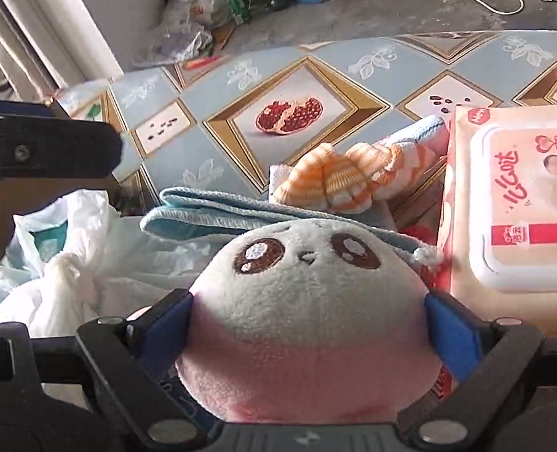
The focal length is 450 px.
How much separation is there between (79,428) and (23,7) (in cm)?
177.3

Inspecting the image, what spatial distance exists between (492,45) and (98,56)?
5.062 feet

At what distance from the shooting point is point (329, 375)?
0.351 feet

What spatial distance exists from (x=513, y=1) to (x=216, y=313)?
153.2 centimetres

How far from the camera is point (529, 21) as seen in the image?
1137 millimetres

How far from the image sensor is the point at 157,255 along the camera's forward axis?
0.254 m

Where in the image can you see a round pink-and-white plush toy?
(308,301)

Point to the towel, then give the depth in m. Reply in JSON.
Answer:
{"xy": [203, 215], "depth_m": 0.246}

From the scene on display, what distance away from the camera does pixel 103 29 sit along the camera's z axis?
4.845 ft

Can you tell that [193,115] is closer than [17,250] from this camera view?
No

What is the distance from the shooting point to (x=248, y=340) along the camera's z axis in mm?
111

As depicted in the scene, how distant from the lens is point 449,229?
240 mm

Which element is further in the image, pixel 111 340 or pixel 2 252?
pixel 2 252

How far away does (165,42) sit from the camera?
64.38 inches

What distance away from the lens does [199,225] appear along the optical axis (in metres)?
0.245

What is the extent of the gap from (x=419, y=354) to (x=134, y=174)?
39.3 cm

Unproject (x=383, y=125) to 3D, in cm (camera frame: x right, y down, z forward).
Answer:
(8.8, -8.3, 37.2)

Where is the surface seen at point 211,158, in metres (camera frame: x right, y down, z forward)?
(-0.063, -0.062, 0.423)

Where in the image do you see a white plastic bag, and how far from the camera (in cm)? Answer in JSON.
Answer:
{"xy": [80, 270], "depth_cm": 23.0}

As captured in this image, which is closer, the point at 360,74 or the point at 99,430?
the point at 99,430
